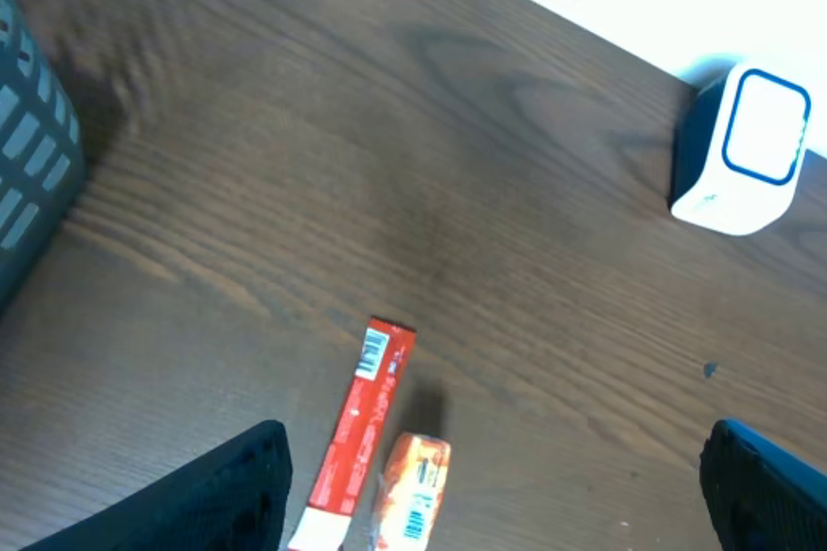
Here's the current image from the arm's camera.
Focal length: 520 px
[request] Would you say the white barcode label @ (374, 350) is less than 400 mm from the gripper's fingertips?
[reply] Yes
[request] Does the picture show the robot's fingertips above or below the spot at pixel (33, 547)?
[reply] Above
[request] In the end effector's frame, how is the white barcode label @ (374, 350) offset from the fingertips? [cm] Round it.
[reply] Left by 8 cm, down by 13 cm and forward by 22 cm
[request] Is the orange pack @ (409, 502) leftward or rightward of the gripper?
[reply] Left
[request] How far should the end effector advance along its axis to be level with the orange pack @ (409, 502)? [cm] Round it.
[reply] 13 cm
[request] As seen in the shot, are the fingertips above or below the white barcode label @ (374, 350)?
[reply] Below
